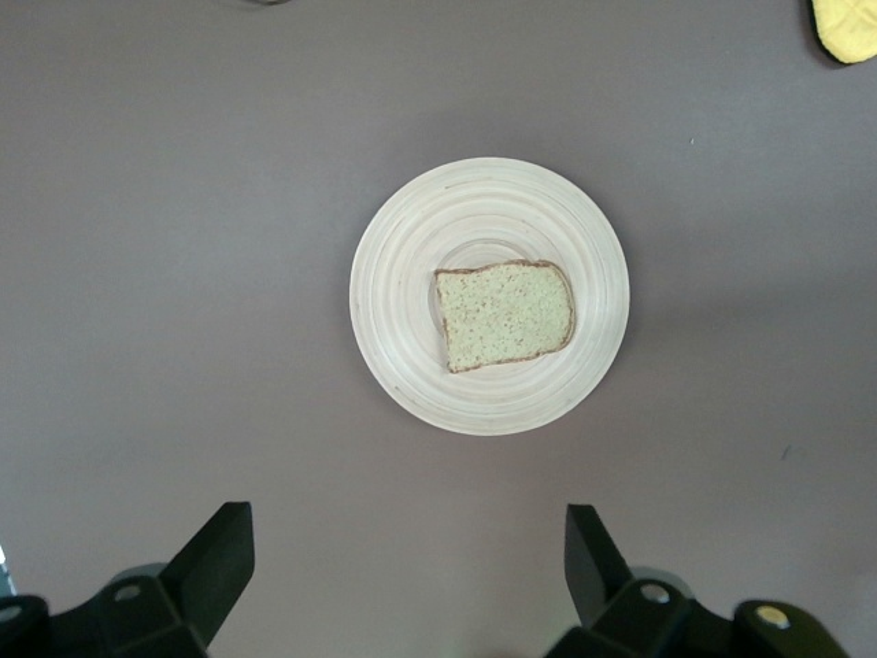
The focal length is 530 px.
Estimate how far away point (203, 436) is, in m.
0.675
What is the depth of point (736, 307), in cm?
59.9
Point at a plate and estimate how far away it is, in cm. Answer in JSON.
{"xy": [480, 211], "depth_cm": 57.9}
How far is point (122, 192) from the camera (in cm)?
62.1
